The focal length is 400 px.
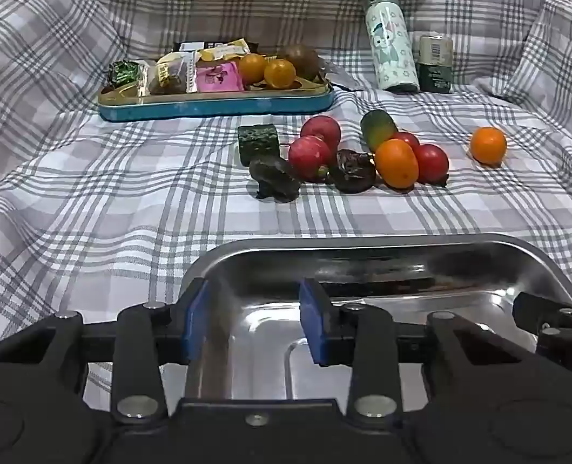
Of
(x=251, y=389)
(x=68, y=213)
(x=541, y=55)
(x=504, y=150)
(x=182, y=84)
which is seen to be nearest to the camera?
(x=251, y=389)

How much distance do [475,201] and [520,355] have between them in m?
0.288

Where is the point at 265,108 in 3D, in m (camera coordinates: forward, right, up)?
(0.468, -0.024, 0.149)

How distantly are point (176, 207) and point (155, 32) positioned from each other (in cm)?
44.1

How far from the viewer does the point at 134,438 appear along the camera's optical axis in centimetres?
5.5

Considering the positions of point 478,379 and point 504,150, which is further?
point 504,150

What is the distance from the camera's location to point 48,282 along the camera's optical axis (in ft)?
0.721

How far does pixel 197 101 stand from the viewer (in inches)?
17.94

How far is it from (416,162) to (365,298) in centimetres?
13.9

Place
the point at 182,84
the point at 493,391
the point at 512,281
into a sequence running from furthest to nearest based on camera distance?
the point at 182,84 > the point at 512,281 > the point at 493,391

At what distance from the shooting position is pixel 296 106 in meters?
0.473

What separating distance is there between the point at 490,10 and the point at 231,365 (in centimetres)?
65.4

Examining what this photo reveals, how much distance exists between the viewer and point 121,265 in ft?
0.820

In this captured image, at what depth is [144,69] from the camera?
47.2 centimetres

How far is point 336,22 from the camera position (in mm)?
619

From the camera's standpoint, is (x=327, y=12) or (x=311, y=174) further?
(x=327, y=12)

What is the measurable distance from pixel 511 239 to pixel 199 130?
1.085 feet

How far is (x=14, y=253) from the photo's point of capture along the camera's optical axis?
8.02 inches

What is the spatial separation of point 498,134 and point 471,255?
7.30 inches

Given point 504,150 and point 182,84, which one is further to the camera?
point 182,84

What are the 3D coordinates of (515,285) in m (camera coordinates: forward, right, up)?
(0.262, 0.170, -0.043)

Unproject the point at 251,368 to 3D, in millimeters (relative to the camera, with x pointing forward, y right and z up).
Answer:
(221, -18, -78)

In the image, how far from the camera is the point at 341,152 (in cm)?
34.2
